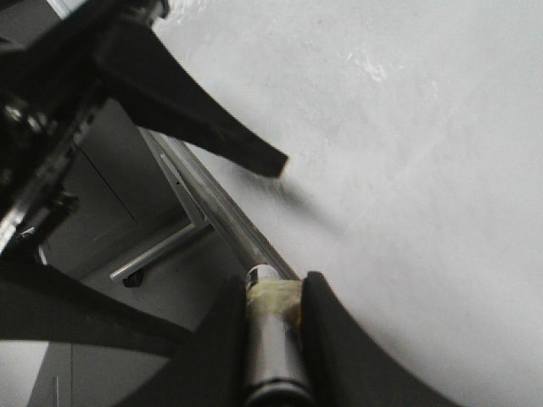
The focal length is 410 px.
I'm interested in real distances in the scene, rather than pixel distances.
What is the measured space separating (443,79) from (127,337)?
164mm

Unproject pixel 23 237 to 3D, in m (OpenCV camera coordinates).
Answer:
(-0.080, 0.014, 0.134)

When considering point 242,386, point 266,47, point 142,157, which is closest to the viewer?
point 242,386

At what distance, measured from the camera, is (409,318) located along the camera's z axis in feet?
0.636

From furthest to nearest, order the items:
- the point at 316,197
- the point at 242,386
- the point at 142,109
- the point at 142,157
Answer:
the point at 142,157 > the point at 316,197 > the point at 142,109 > the point at 242,386

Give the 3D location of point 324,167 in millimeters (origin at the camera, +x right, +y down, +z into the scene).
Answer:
(28, -15, 231)

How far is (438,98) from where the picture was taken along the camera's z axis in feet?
0.607

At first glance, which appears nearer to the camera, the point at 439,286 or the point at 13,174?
the point at 13,174

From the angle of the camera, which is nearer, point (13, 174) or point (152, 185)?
point (13, 174)

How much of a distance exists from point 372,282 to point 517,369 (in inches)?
2.72

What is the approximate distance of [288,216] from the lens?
0.252 m

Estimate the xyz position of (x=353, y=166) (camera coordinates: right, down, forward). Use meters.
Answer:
(0.041, -0.015, 0.218)

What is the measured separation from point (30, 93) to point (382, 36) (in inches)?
6.15

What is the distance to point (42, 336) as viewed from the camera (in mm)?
136

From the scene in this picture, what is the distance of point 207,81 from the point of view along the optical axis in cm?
31.9

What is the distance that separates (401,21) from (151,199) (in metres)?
1.163

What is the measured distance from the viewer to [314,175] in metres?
0.237

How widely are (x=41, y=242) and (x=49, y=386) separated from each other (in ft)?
1.038

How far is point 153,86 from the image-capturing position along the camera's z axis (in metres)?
0.145

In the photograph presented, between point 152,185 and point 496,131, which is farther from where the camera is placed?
point 152,185

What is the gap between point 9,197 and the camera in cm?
14.0

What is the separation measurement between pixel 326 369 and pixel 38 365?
40.3 centimetres

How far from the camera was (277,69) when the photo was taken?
0.854 ft
